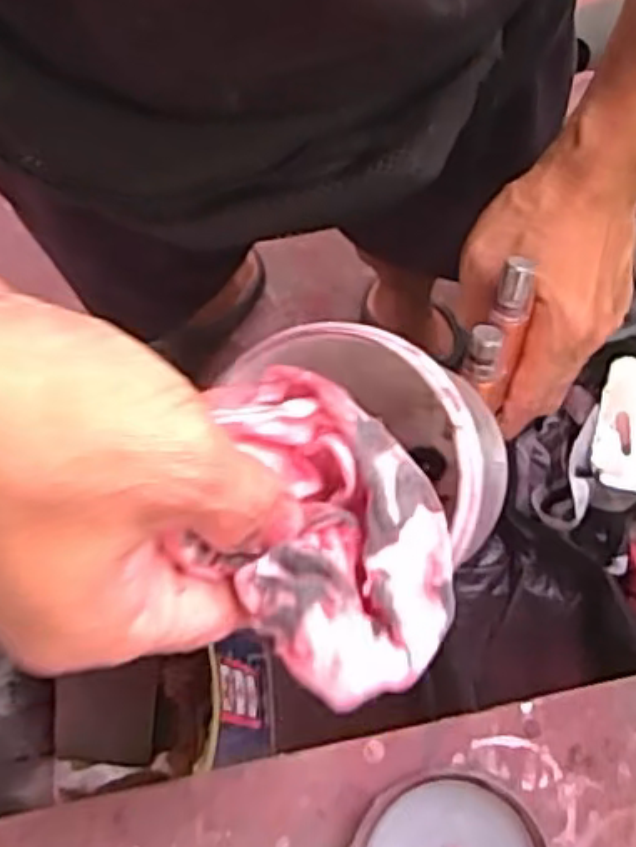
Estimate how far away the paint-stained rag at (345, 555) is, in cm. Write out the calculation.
Edge pixels: (301, 368), (349, 713)
True size: about 10.1 cm
Size in the image = sqrt((349 - 301)^2 + (713 - 368)^2) = 348 px
Focal length: about 960 px
Depth = focal length * true size / size in the image = 960 * 10.1 / 348 = 27.9 cm
